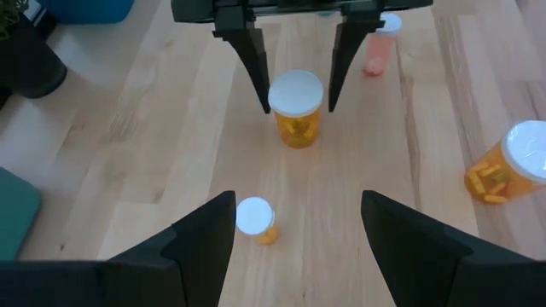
Prompt: Sharing only one half of the picture, right or left, which half would mostly show the teal bin at (20, 194)?
Response: Left.

Prompt: If the picture were mirrored vertically, on which side of the pink bottle at (381, 38) would the small amber bottle at (296, 90) show up, left or right?
Response: Left.

Prompt: Cutting a strip off one side of this photo to lose the pink bottle at (381, 38) but keep the small amber bottle at (296, 90), which side should I cut, left or right?
Response: Right.

